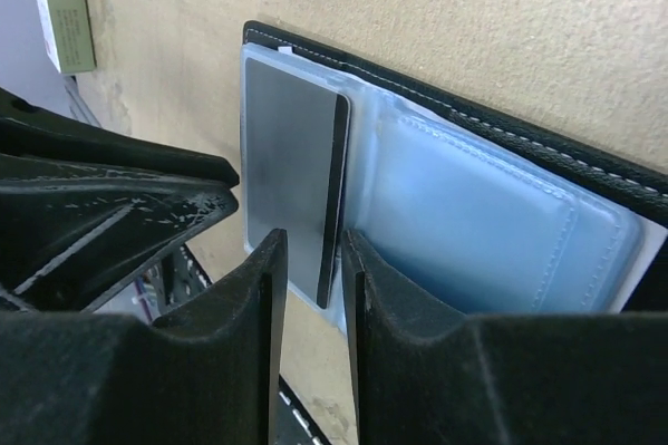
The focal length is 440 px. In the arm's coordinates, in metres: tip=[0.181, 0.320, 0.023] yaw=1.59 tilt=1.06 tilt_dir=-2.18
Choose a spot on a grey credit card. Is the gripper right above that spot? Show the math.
Grey credit card: pixel (294, 118)
Spot straight below the gripper: (327, 233)
Error right in the image ≈ -0.016 m
Error up in the image ≈ 0.037 m
Image right, in the arm's axes = (cos(yaw), sin(yaw)) = (cos(1.59), sin(1.59)) = (-0.019, 1.000)
Image up, in the arm's axes = (-sin(yaw), cos(yaw)) = (-1.000, -0.019)
Move = error right × image right + error up × image up = -0.016 × (-0.019, 1.000) + 0.037 × (-1.000, -0.019) = (-0.037, -0.017) m
Target = tip + move = (0.181, 0.320) + (-0.037, -0.017) = (0.144, 0.303) m
Distance to move = √((-0.037)² + (-0.017)²) = 0.041 m
Lined up (within 0.02 m)? 0.041 ≥ 0.02, so no
